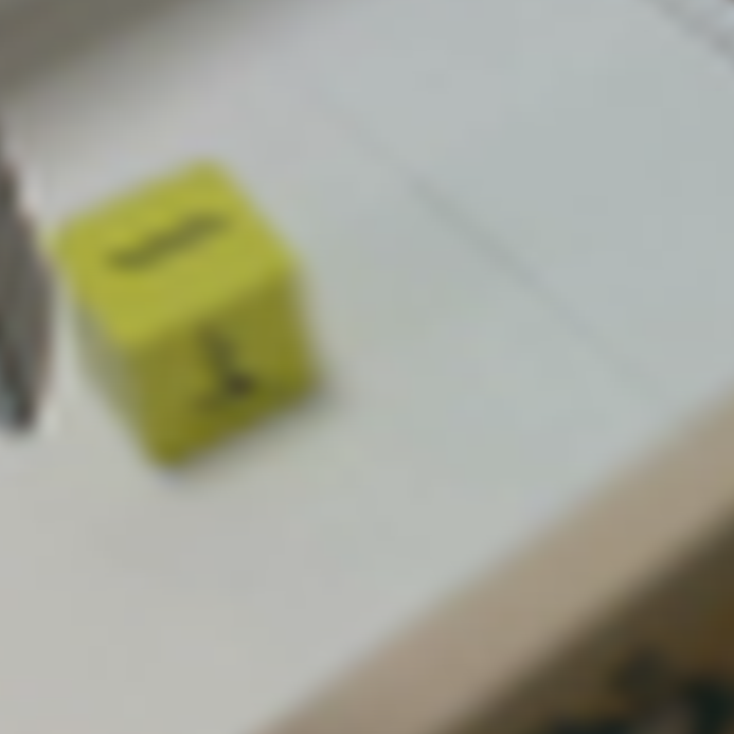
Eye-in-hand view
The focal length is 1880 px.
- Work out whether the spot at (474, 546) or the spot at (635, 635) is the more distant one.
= spot at (474, 546)
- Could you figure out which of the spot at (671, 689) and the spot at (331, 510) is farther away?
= spot at (331, 510)
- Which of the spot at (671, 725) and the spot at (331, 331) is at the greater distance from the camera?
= spot at (331, 331)
